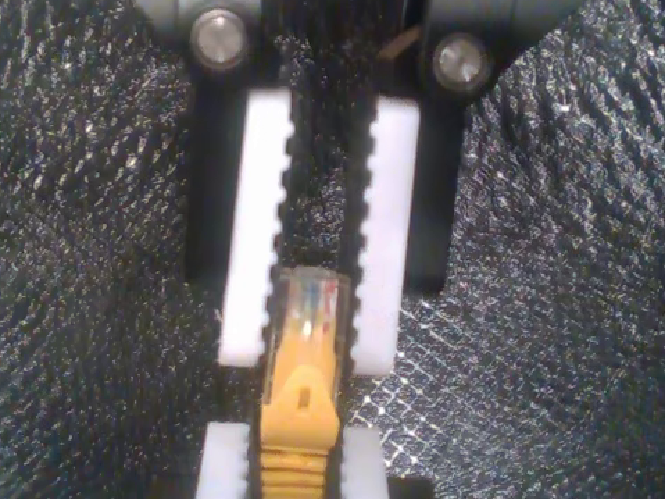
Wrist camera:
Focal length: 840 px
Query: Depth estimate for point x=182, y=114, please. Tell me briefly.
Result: Measured from the camera, point x=182, y=114 is 41.7 cm away.
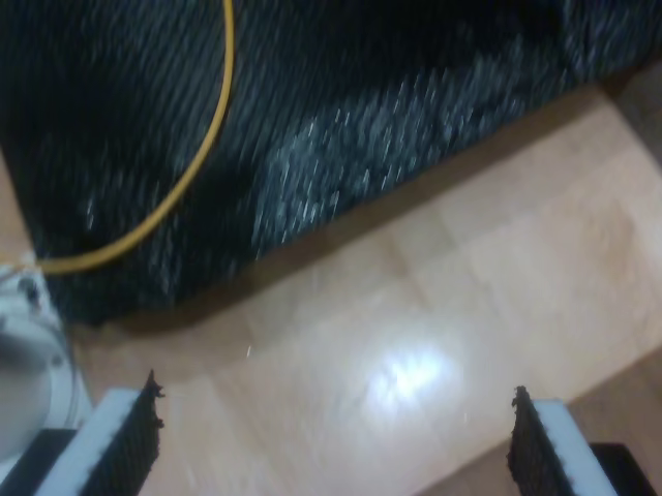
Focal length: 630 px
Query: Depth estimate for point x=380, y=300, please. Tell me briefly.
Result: Measured from the camera, point x=380, y=300 is 48.4 cm away.
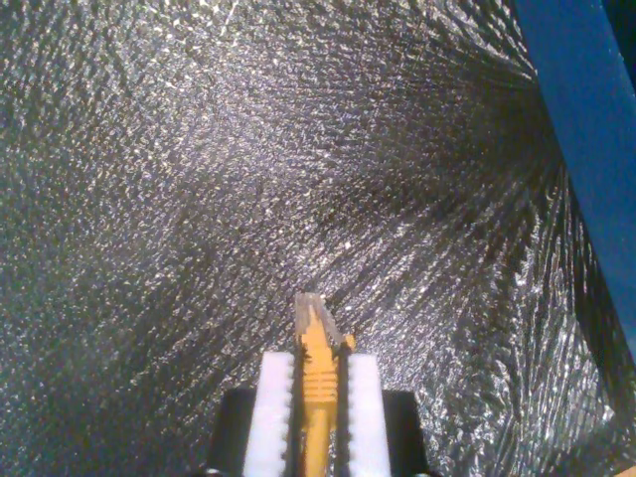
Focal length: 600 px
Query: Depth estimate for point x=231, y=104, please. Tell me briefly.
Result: Measured from the camera, point x=231, y=104 is 37.4 cm away.
